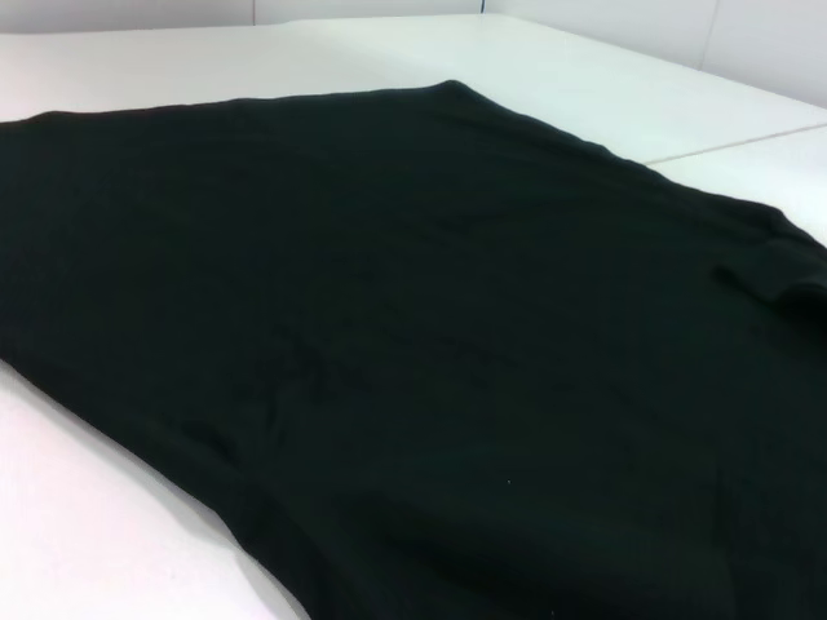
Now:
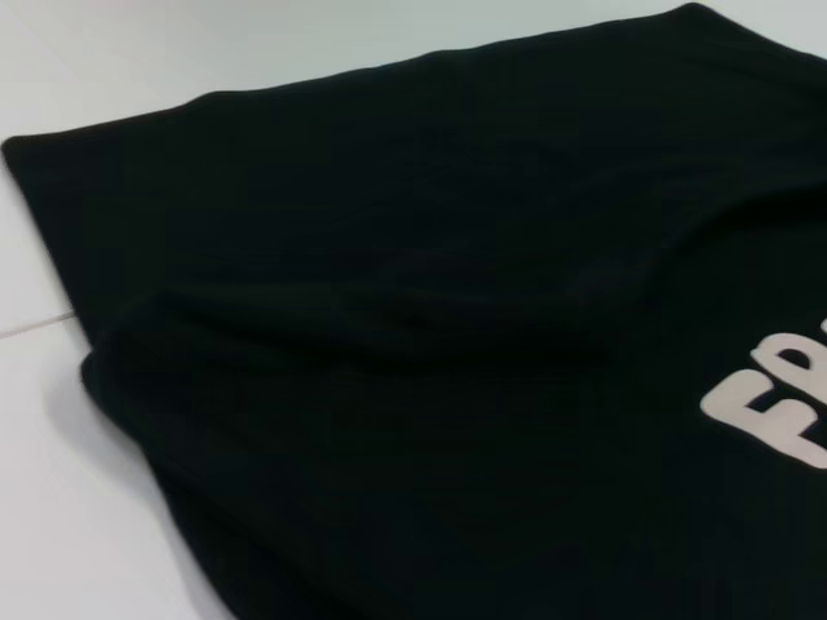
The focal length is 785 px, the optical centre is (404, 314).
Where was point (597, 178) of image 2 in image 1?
[457, 219]
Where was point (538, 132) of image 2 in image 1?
[413, 187]
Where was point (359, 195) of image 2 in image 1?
[269, 224]
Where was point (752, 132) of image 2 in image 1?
[577, 193]
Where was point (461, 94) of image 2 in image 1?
[353, 159]
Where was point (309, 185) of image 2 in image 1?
[227, 216]
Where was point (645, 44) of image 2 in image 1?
[501, 131]
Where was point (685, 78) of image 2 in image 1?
[530, 155]
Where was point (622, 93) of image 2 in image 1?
[480, 163]
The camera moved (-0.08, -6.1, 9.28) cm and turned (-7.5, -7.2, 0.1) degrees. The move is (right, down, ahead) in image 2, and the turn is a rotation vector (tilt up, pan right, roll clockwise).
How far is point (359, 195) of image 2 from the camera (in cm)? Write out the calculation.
Same point in image 1: (269, 224)
Lens distortion: small
Corrected for the turn = (269, 224) rotated by (7.5, 7.2, -0.1) degrees = (367, 120)
Disparity in y = 120 - 195 = -75 px
Pixels from centre = 120 - 314 = -194 px
Depth = (focal length × move down - pixels from centre × move ahead) / disparity = (785 × (-6.1) - (-194) × 9.28) / (-75) = (-4788.5 - (-1800.32)) / (-75) = -2988.18 / (-75) = 39.8 cm
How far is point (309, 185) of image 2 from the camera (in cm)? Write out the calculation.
Same point in image 1: (227, 216)
Lens distortion: small
Corrected for the turn = (227, 216) rotated by (7.5, 7.2, -0.1) degrees = (325, 113)
Disparity in y = 113 - 185 = -72 px
Pixels from centre = 113 - 314 = -201 px
Depth = (focal length × move down - pixels from centre × move ahead) / disparity = (785 × (-6.1) - (-201) × 9.28) / (-72) = (-4788.5 - (-1865.28)) / (-72) = -2923.22 / (-72) = 40.6 cm
